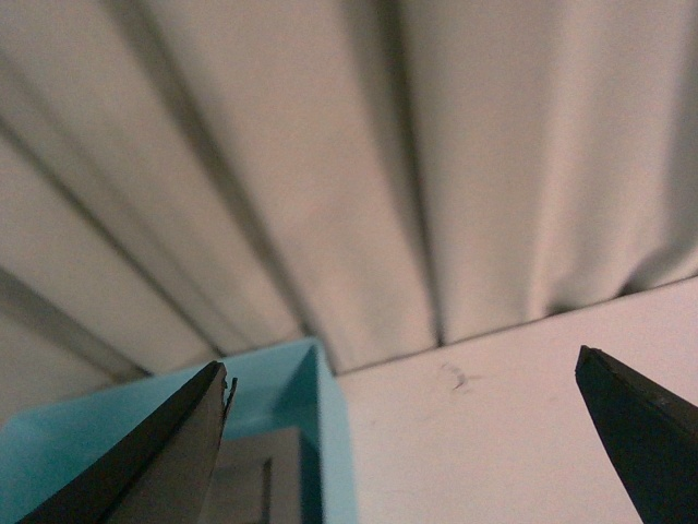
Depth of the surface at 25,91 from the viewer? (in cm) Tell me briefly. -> Close to 20.1 cm.
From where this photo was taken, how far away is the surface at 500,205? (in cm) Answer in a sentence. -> The depth is 28.1 cm.
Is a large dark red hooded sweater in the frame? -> No.
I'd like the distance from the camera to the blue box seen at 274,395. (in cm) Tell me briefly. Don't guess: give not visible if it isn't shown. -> Somewhere near 42.4 cm.
